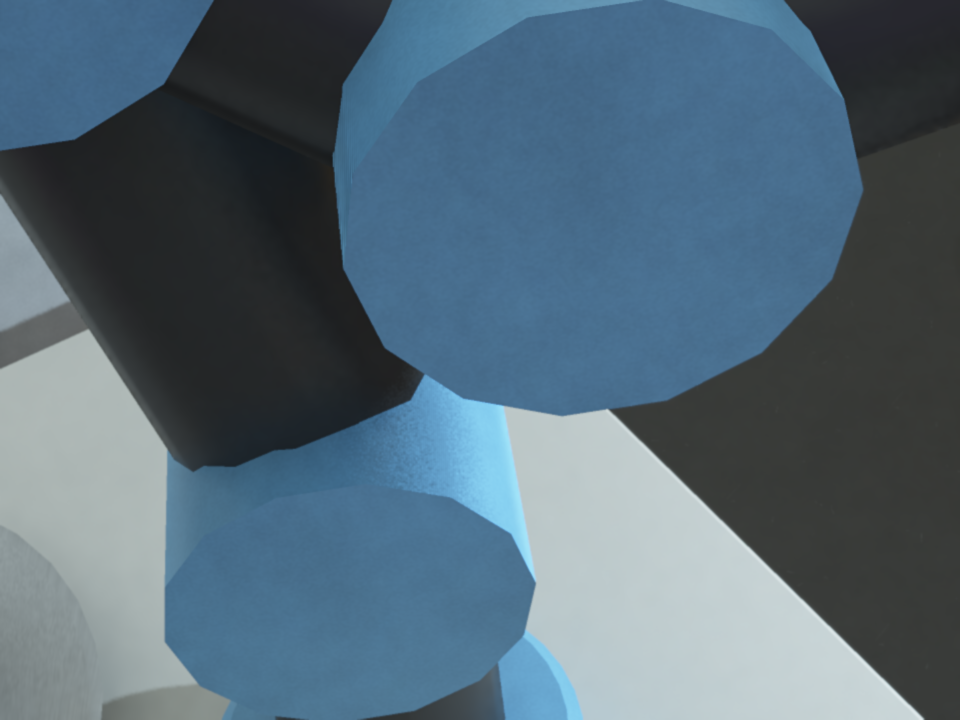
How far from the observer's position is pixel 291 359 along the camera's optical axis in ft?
1.002

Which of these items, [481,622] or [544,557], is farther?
[544,557]

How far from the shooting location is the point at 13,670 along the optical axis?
491mm

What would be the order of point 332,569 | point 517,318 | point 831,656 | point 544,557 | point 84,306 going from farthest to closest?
point 544,557 > point 831,656 > point 332,569 > point 84,306 > point 517,318

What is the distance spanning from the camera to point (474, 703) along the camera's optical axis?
40.0 cm

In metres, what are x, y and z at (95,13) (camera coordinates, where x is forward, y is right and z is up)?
(0.236, -0.054, 0.049)

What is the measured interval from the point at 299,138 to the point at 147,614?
29.5 cm

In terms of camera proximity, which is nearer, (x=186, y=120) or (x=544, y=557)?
(x=186, y=120)

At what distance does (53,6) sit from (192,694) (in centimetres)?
30.0

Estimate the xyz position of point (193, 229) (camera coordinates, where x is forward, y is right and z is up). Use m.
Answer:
(0.281, -0.048, 0.022)

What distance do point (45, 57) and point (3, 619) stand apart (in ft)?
0.986

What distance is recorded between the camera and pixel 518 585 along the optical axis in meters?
0.336

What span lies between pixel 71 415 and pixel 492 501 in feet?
0.972

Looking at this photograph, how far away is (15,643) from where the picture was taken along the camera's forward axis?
497 mm

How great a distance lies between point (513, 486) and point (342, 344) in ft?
0.188

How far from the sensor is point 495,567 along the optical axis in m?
0.331

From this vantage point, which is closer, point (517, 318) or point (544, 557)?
point (517, 318)

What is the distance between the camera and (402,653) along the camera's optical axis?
0.346 m

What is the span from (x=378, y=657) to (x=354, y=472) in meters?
0.053

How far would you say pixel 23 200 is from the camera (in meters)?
0.281

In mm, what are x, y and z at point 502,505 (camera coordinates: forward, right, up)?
(329, 4, -29)

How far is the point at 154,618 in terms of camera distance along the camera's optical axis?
516 mm

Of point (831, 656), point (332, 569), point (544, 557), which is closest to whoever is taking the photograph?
point (332, 569)
